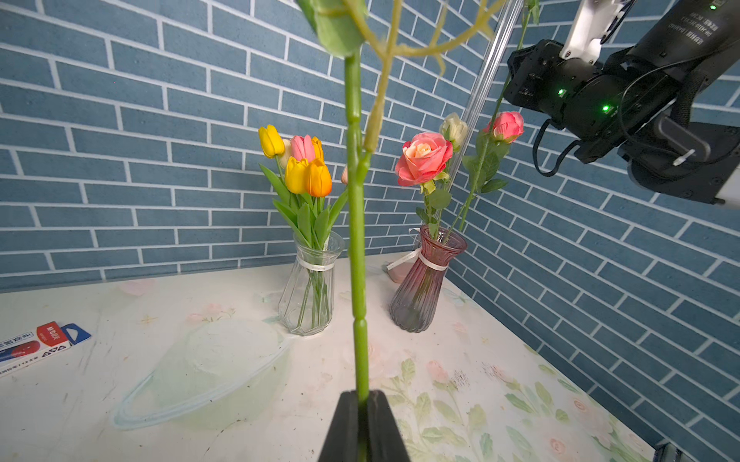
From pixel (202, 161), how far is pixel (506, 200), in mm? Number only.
760
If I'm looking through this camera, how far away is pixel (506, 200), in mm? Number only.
742
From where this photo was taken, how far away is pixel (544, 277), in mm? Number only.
679
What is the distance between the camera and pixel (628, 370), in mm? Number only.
566
